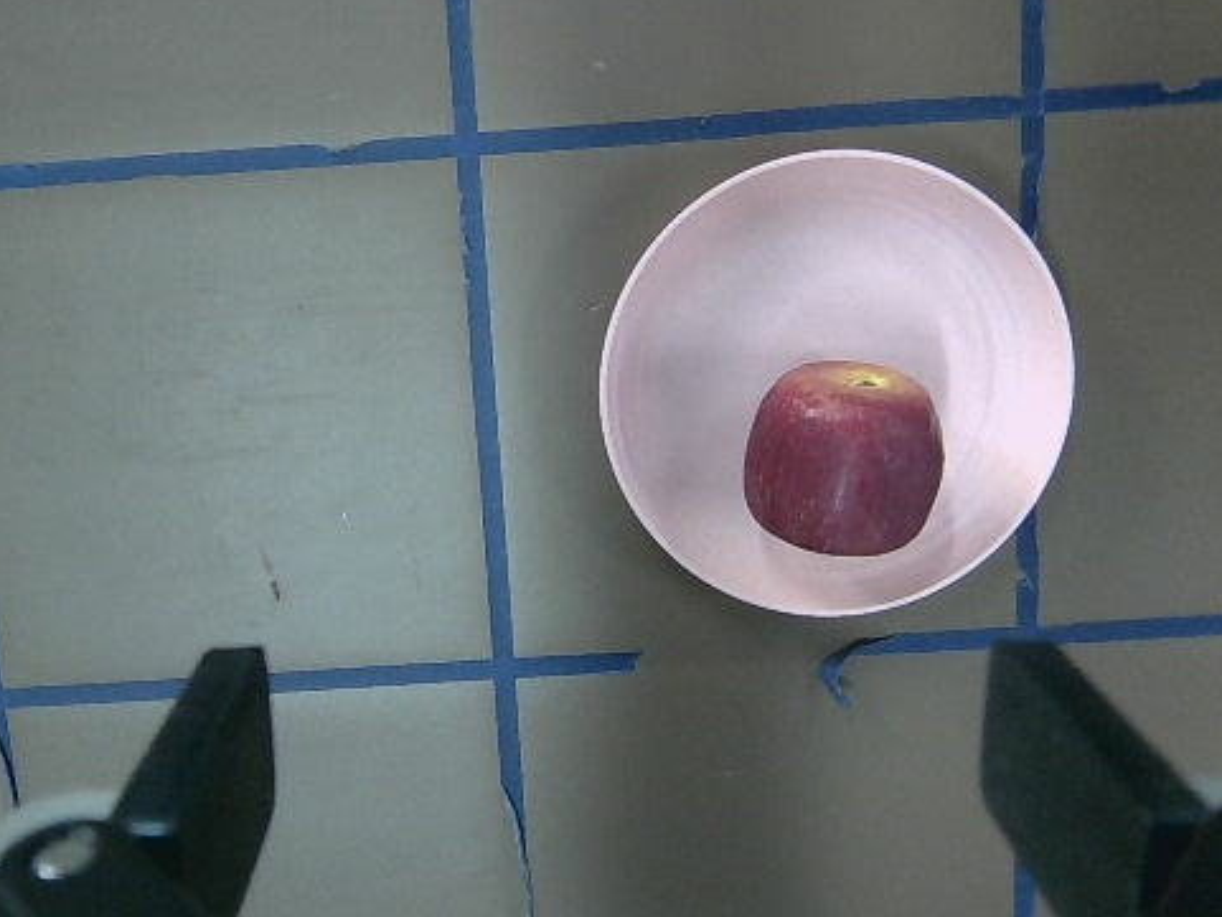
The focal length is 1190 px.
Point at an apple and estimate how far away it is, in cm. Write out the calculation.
Position in the image: (842, 453)
Endpoints: (745, 458), (943, 458)
Span in pixels = 943 - 745 = 198 px
Physical span ≈ 7.5 cm
Depth = focal length * physical span / span in pixels = 1190 * 7.5 / 198 = 45.1 cm
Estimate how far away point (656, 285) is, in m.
0.499
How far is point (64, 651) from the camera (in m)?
0.548
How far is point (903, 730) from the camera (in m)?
0.551
